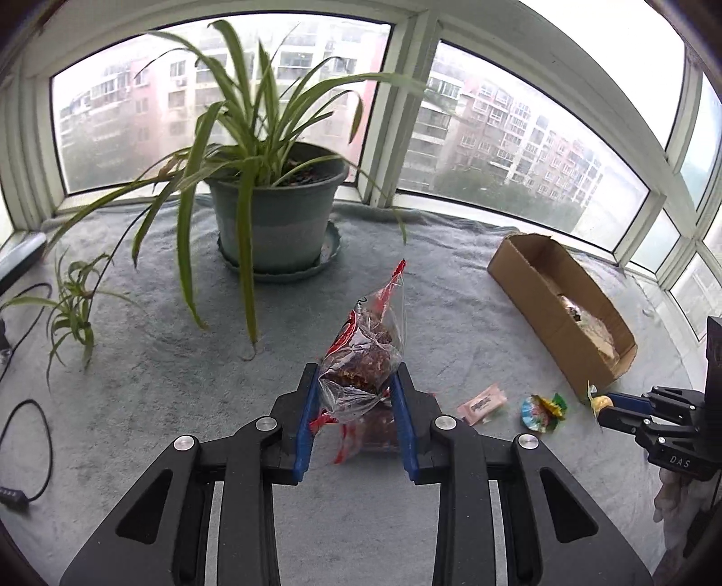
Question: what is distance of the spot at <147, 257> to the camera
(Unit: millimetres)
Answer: 278mm, roughly.

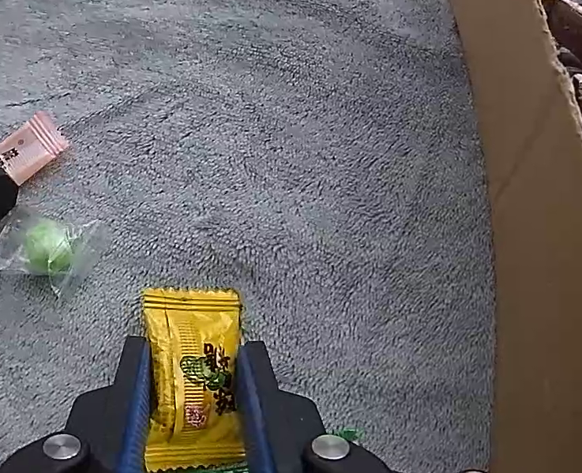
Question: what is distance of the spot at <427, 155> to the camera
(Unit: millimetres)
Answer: 159mm, roughly.

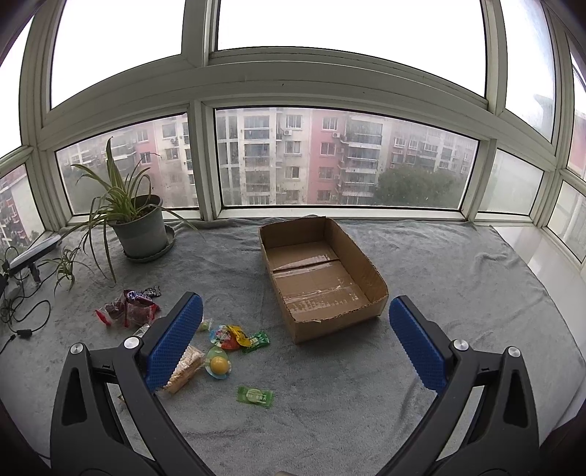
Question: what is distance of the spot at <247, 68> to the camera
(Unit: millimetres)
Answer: 379mm, roughly.

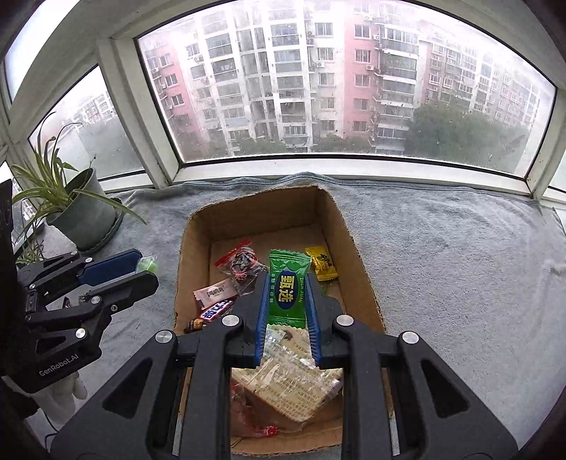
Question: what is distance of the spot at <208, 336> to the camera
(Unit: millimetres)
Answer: 68mm, roughly.

